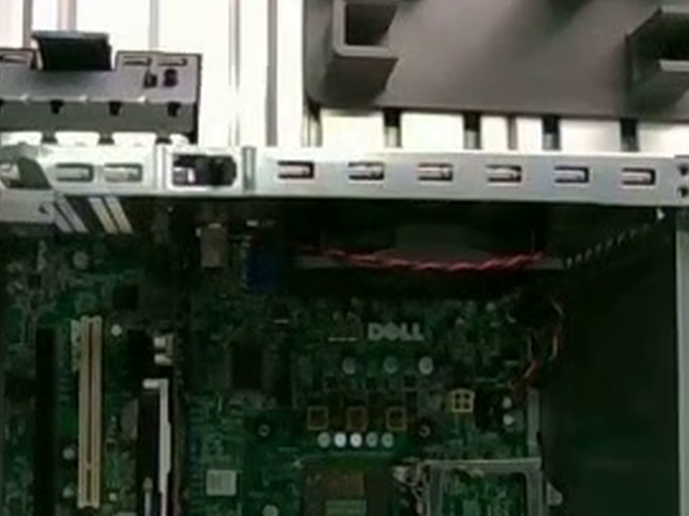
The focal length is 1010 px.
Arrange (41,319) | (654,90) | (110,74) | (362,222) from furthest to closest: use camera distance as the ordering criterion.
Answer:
(654,90) > (41,319) > (110,74) > (362,222)

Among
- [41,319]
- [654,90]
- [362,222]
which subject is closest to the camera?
[362,222]

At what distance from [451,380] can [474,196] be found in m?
0.165

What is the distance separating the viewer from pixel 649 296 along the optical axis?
1.200 feet

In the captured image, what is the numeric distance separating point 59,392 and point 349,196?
0.649ft

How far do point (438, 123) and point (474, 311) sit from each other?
96 millimetres

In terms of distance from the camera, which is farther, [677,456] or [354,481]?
[354,481]

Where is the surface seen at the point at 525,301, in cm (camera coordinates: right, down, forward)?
(8.5, 2.1, 48.2)

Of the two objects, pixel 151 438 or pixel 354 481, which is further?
pixel 354 481

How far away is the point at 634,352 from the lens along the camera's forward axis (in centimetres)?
37.6

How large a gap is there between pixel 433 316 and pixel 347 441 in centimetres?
7.1

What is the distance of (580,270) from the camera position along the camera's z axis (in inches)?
17.24

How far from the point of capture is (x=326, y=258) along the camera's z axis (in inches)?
12.98

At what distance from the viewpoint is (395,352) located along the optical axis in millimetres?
470

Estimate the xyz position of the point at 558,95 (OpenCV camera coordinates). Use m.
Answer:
(0.104, -0.078, 0.512)

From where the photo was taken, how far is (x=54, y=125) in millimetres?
356

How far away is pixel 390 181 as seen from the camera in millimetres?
321

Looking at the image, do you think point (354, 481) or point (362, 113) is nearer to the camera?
point (354, 481)

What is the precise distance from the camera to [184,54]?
1.223 feet

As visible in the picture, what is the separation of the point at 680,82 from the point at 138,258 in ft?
0.875

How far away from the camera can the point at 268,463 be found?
45.5 centimetres

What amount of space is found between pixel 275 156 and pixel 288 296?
0.158 m

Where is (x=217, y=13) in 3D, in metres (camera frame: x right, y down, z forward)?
(-0.062, -0.117, 0.501)
